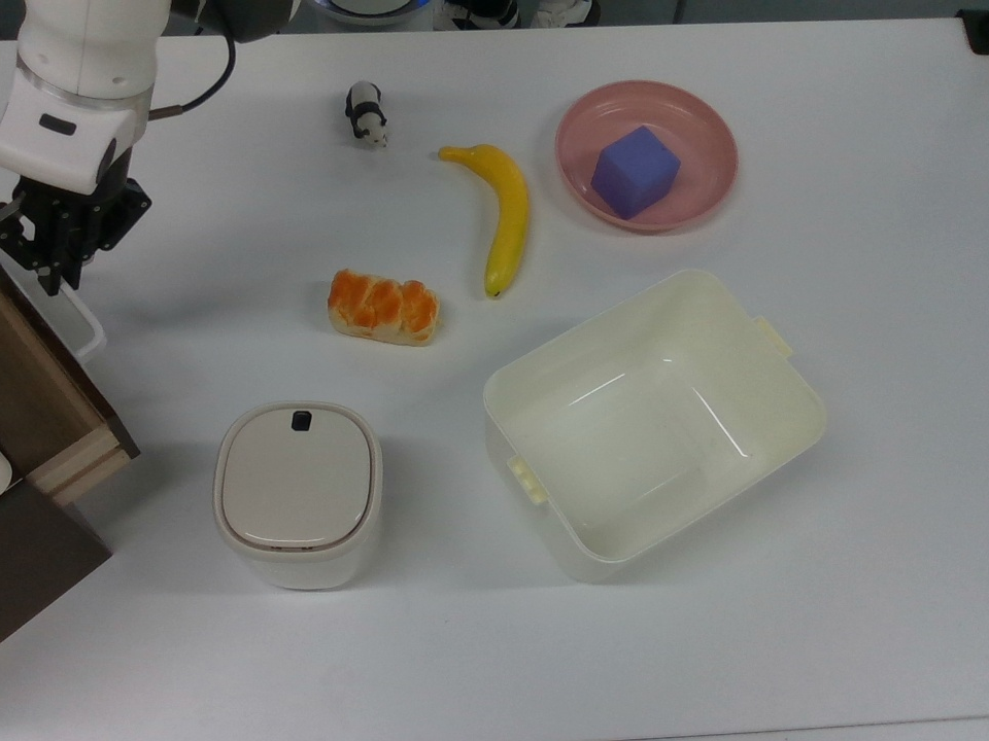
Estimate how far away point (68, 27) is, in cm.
54.4
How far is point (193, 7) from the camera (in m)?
0.633
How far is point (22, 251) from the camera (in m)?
0.696
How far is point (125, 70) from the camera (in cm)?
58.2
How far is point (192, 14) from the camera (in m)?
0.642
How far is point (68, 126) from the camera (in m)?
0.583
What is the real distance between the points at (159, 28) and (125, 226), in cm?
21.7
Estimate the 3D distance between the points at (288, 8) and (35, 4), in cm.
17.1
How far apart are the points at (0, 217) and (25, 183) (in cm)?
3.4
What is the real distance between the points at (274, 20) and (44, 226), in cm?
23.3
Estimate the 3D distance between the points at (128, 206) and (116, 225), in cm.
2.0
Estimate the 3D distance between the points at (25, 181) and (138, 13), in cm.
17.6
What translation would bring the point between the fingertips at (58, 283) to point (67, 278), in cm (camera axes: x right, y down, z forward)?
0.8, -0.4, 0.0
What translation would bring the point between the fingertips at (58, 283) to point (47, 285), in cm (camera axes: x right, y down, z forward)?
-0.1, 0.3, -1.7
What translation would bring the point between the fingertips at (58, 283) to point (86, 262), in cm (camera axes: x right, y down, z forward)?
2.7, -1.6, -1.0
